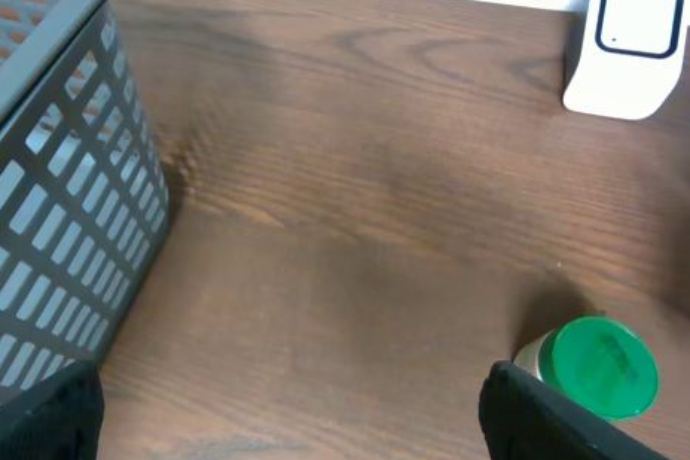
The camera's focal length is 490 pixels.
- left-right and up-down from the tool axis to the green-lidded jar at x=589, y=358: 20.1 centimeters to the right, 15.2 centimeters down
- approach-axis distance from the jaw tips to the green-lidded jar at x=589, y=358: 17.5 centimeters
